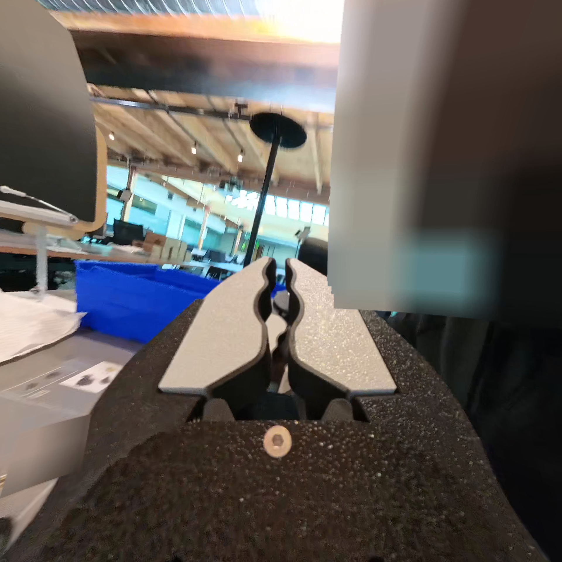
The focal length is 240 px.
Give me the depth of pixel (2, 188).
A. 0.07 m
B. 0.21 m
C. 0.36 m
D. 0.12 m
C
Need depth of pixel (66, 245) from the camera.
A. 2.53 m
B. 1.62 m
B
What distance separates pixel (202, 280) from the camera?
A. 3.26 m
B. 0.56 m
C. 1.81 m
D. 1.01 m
B
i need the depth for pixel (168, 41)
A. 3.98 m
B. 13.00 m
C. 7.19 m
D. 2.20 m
D
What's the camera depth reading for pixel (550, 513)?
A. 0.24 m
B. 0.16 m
B
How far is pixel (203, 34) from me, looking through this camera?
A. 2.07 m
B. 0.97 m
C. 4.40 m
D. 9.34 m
A
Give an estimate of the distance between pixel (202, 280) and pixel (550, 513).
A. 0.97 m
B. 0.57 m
B
